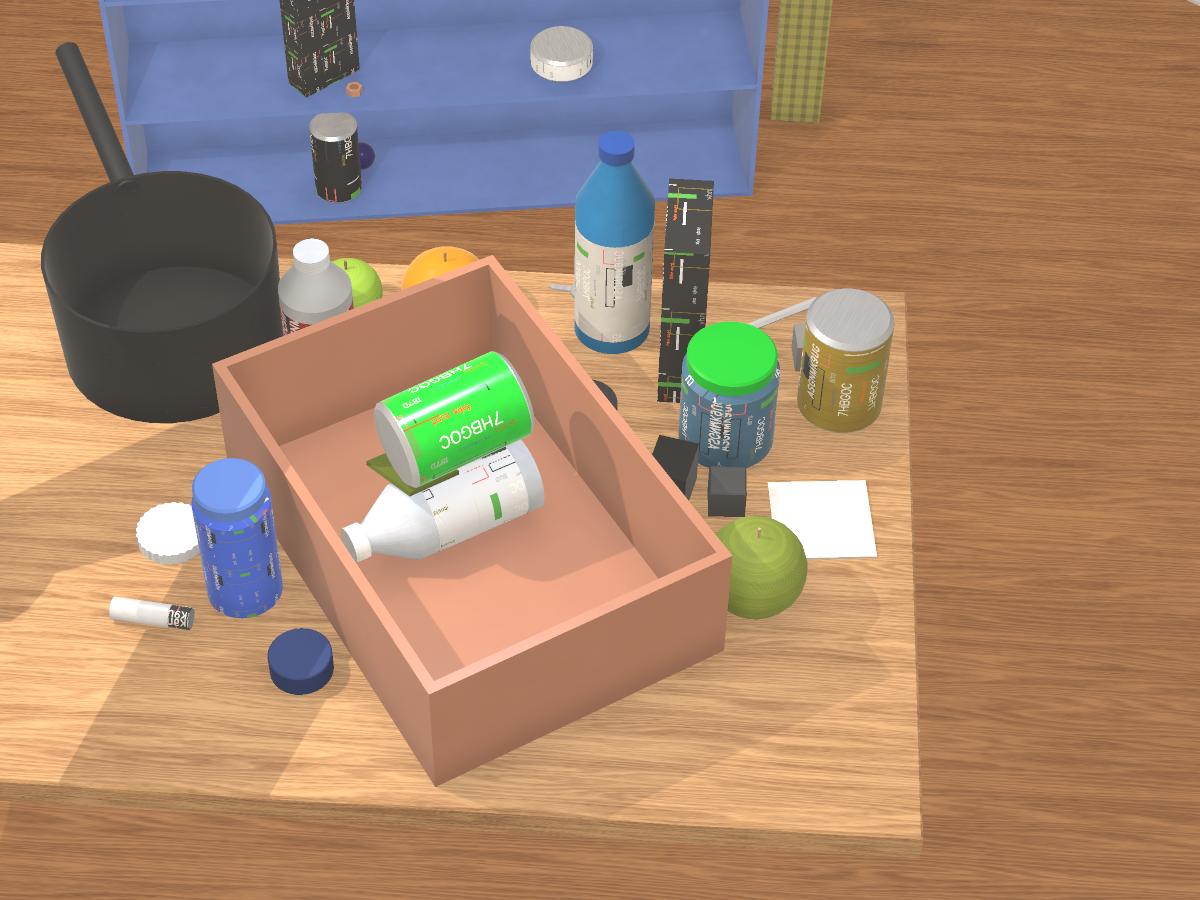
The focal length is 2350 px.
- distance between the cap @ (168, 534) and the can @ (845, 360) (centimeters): 58
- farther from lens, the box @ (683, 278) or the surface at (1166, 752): surface at (1166, 752)
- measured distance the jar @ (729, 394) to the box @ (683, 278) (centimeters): 10
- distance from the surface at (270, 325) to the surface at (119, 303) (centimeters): 17
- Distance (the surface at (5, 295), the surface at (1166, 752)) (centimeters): 143
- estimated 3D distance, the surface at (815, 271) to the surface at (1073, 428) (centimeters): 43
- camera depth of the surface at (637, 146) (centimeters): 342
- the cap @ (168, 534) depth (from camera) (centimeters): 193
